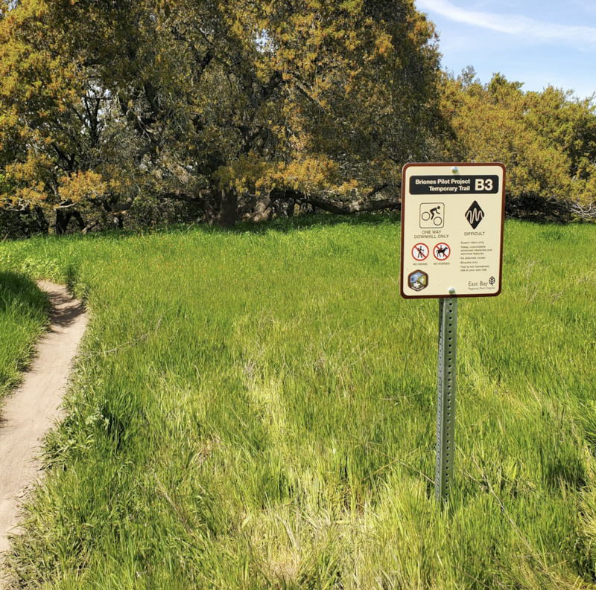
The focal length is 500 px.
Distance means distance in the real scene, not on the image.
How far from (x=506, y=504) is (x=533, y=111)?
26321 millimetres

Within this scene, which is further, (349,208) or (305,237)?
(349,208)

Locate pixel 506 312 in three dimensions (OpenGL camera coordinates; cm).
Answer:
(241, -20, -574)

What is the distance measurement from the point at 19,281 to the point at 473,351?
280 inches

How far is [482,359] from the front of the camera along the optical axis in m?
4.44

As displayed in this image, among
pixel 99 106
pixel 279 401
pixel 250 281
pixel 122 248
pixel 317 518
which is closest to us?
pixel 317 518

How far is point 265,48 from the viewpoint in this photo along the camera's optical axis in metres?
14.7

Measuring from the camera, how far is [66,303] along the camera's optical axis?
8461 millimetres

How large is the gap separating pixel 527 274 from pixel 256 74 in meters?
10.3

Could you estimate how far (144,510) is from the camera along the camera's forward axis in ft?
8.70

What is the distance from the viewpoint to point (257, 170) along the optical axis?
45.8ft

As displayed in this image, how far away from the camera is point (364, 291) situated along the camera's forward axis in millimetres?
7078

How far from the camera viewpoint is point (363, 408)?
3.48m

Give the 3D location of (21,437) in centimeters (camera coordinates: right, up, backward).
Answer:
(-218, -112, -393)

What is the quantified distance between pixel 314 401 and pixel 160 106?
13.5 m

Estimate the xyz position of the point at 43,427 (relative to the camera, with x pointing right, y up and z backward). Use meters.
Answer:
(-2.10, -1.09, -4.10)

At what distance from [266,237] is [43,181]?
6.72m

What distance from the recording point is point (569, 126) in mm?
24656

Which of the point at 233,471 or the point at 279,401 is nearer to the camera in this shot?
the point at 233,471

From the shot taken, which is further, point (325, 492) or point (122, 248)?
point (122, 248)

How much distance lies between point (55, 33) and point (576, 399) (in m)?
14.1

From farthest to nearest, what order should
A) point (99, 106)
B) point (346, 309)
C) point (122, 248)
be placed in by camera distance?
point (99, 106) → point (122, 248) → point (346, 309)

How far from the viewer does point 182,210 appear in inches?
893
